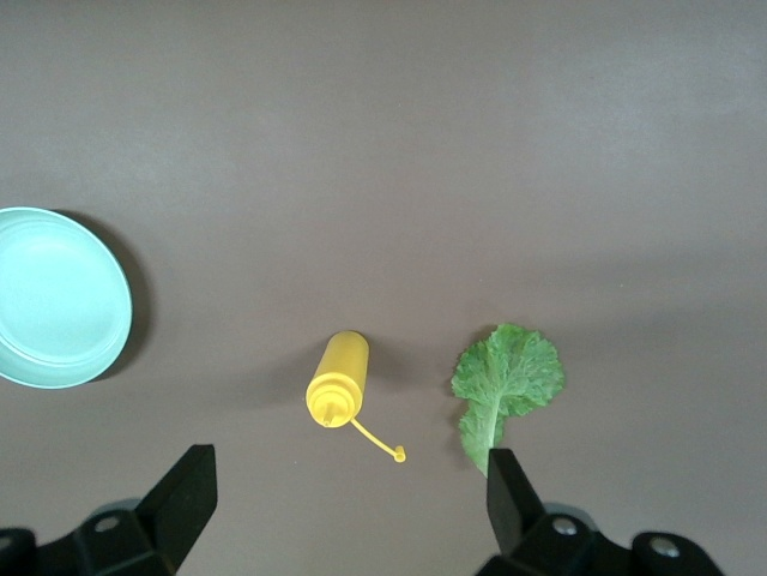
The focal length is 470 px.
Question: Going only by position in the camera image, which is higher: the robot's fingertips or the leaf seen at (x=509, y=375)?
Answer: The leaf seen at (x=509, y=375).

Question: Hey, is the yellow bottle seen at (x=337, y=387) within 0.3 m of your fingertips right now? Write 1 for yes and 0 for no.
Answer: 1

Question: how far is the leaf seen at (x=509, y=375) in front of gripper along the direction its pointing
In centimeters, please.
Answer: Approximately 33.8 cm.

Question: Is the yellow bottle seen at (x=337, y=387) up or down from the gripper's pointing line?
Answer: Down.

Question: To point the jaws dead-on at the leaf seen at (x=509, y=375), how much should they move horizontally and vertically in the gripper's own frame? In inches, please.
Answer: 5.9 in to the right; 2.9 in down.

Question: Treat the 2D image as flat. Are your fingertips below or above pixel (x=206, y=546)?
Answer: Above.

